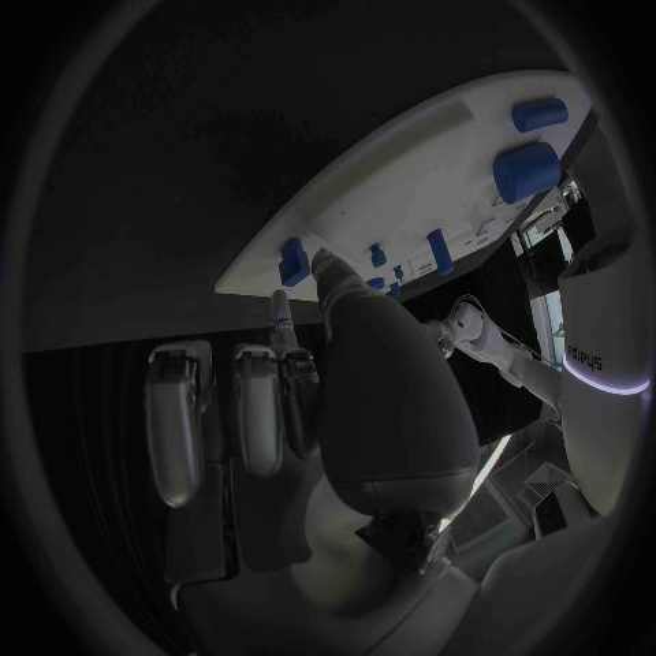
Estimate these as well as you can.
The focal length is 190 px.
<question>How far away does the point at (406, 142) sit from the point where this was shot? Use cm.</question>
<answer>7.0 cm or so.</answer>
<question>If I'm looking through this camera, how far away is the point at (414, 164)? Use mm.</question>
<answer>That's 78 mm.</answer>
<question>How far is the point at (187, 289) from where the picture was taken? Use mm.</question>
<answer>It's roughly 150 mm from the lens.</answer>
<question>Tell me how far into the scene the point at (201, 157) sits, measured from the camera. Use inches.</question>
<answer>2.4 in from the camera.</answer>
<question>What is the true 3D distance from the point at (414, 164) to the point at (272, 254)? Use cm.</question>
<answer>It's about 11.7 cm.</answer>
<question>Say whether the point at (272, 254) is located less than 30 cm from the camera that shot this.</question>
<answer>Yes.</answer>
